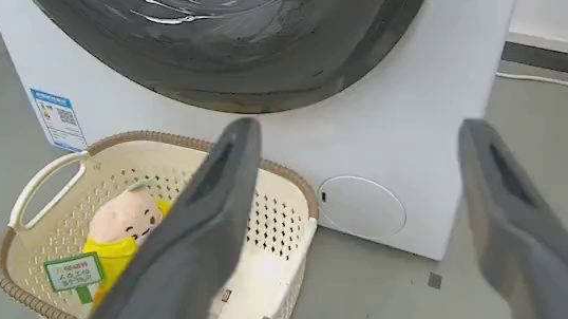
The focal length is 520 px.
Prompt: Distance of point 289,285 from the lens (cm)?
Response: Roughly 48.5 cm.

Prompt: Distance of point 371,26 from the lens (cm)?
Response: Roughly 40.7 cm.

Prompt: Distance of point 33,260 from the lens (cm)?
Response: Roughly 57.9 cm.

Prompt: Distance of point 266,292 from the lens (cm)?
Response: Roughly 65.9 cm.

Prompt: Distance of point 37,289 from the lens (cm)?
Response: Roughly 56.5 cm.

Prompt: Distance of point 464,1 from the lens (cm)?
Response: Roughly 40.1 cm.

